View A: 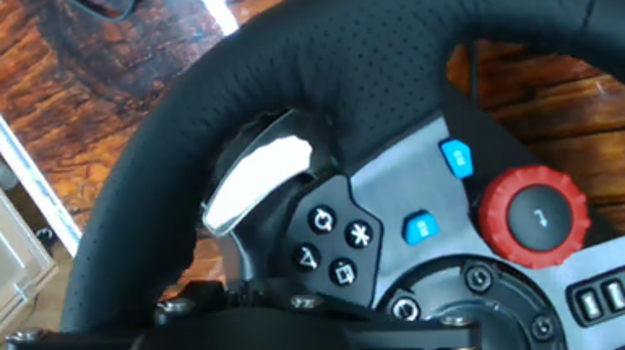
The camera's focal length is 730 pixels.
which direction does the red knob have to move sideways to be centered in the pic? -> left
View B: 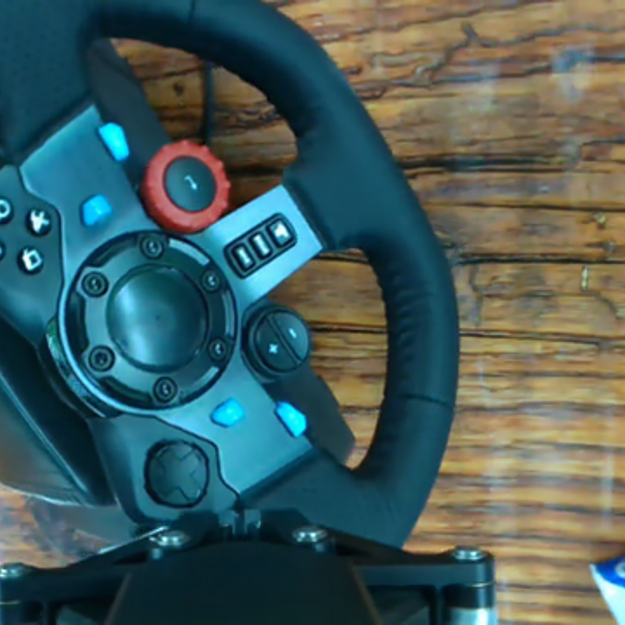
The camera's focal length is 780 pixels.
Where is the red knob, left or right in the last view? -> left
